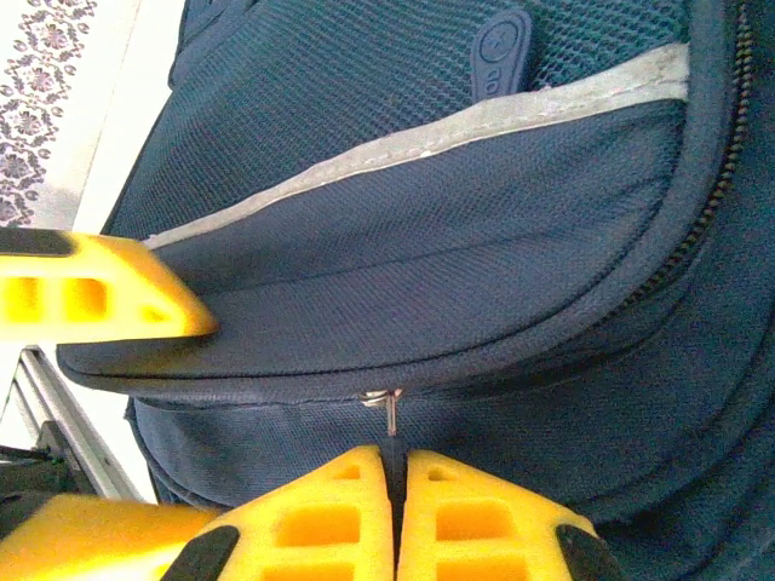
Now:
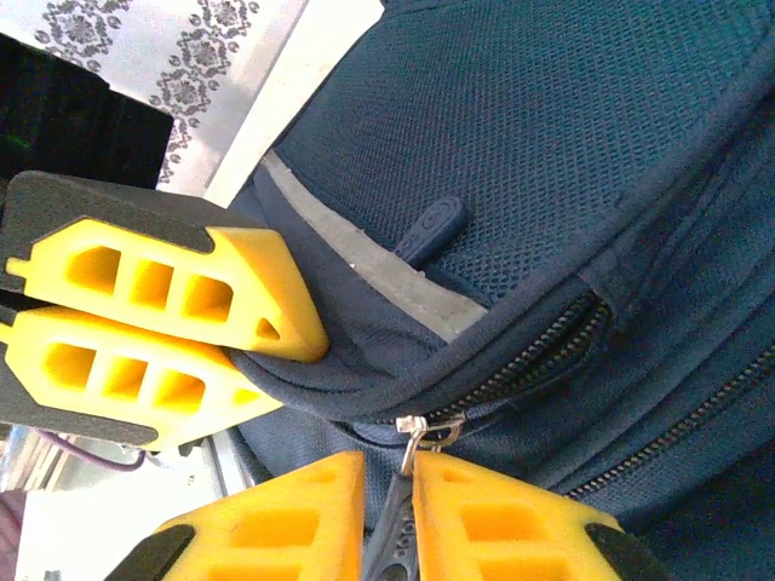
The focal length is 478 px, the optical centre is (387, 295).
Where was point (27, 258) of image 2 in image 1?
out of view
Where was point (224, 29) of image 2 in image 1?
[29, 138]
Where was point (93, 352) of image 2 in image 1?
out of view
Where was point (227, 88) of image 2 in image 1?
[49, 195]
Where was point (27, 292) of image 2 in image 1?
out of view
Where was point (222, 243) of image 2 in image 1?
moved
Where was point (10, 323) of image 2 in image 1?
out of view
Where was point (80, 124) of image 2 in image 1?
out of view
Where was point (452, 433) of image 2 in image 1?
moved
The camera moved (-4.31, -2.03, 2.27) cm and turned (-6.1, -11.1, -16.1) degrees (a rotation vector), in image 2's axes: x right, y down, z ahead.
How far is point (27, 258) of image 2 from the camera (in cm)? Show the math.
In image 1: out of view, so can't triangulate
Depth by eye ≈ 9.6 cm
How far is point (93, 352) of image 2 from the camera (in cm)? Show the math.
In image 1: out of view, so can't triangulate
Depth by eye ≈ 11.2 cm
